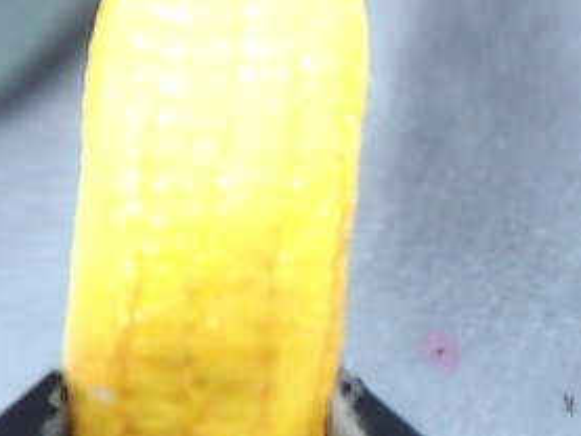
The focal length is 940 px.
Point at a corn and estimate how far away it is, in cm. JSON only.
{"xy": [227, 47], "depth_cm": 11.2}
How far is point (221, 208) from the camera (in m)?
0.11
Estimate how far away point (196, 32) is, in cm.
11.2
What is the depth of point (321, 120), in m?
0.11
